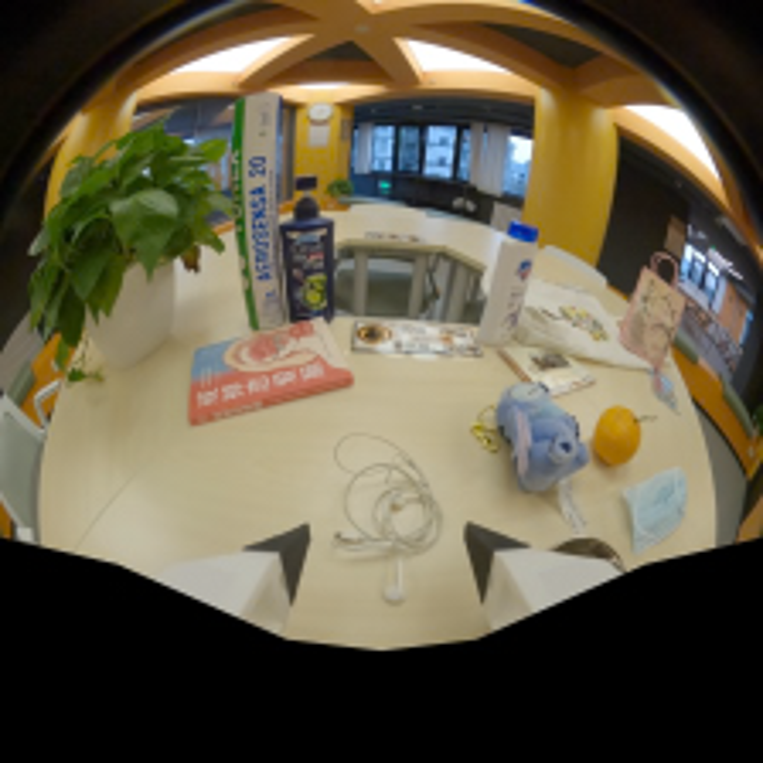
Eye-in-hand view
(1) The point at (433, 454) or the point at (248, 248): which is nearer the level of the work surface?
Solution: The point at (433, 454) is lower.
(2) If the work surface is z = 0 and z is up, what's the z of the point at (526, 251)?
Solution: It's 0.165 m up.
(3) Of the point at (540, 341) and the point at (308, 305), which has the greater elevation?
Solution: It's the point at (308, 305).
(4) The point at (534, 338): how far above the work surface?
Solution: Its height is 0.020 m.
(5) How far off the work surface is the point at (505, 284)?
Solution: It's 0.108 m up.
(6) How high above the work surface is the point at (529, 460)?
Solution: Its height is 0.046 m.
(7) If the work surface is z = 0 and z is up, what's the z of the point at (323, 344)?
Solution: It's 0.017 m up.
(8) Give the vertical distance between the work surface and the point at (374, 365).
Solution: It's 0.000 m up.
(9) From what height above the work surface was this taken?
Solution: The camera is at 0.255 m.
